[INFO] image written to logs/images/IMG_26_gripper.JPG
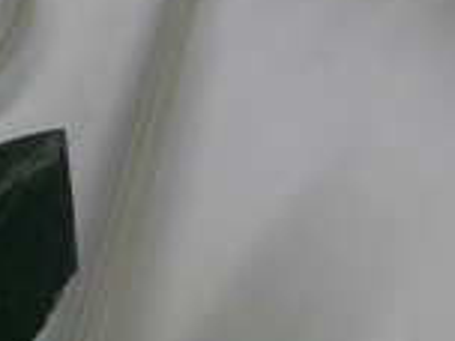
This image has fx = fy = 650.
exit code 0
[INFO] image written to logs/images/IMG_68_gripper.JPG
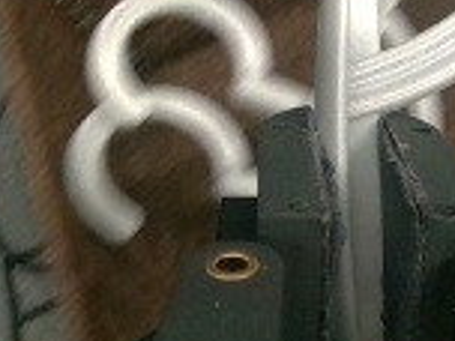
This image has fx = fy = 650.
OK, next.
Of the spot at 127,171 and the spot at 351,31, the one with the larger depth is the spot at 127,171.
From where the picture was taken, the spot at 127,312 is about 21.4cm away.
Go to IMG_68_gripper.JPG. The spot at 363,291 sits 9.0cm from the camera.
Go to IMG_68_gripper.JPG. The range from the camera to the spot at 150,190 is 31.0cm.
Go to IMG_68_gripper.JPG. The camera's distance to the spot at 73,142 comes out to 23.2cm.
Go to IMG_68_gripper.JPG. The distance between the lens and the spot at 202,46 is 33.5cm.
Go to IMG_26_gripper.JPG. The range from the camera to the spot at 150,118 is 19.8cm.
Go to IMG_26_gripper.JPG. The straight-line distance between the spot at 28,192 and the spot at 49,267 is 1.2cm.
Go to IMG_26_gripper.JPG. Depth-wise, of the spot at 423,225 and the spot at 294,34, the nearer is the spot at 423,225.
